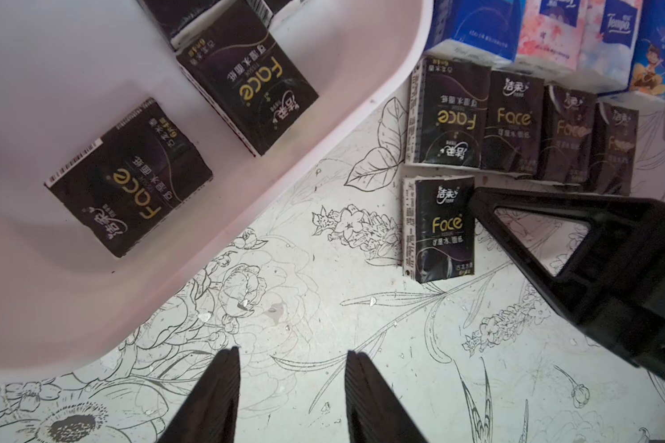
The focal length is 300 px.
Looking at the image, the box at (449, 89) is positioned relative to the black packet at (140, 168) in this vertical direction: up.
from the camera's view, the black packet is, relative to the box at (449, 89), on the left.
